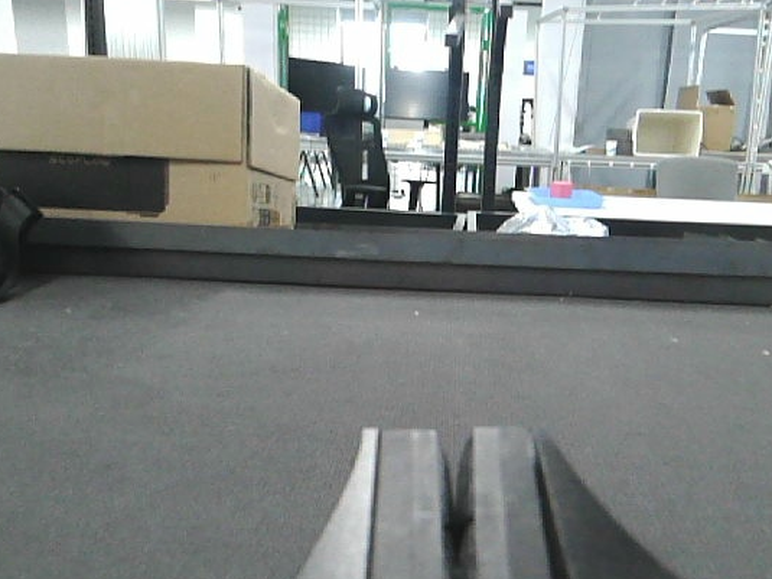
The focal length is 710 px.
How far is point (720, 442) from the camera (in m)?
0.537
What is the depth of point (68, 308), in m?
0.814
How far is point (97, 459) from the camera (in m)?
0.479
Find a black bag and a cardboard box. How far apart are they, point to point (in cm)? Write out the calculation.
Black bag: pixel (15, 215), depth ≈ 83.8 cm
Cardboard box: pixel (220, 126), depth ≈ 93.9 cm
Gap in the image plane ≈ 24.1 cm
Depth gap = 93.9 - 83.8 = 10.1 cm
Straight-line distance = √(gap in the image plane² + depth gap²) = √(24.1² + 10.1²) = 26.1 cm
